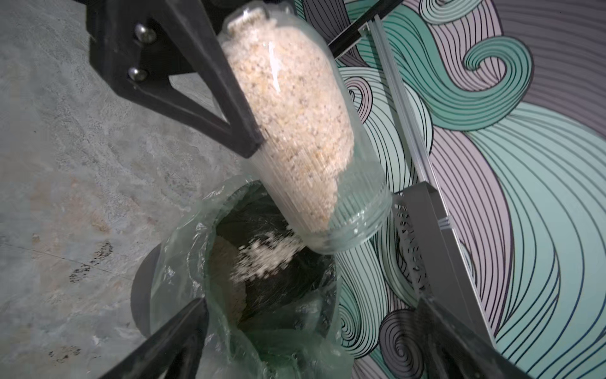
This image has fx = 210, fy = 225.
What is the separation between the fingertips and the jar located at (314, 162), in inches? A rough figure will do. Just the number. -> 3
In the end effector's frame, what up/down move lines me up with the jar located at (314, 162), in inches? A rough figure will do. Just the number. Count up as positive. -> 2
